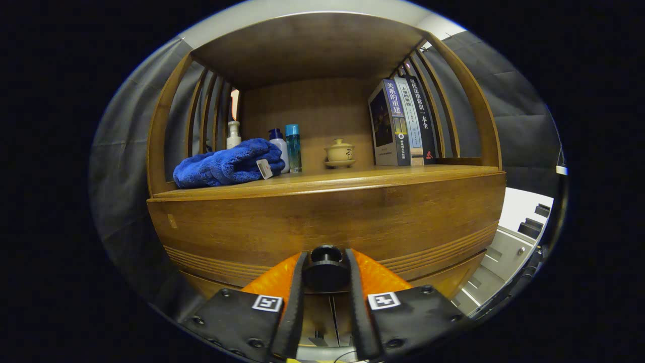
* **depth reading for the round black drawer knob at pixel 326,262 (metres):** 0.111
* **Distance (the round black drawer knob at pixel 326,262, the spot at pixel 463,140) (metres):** 0.349
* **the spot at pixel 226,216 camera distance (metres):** 0.148
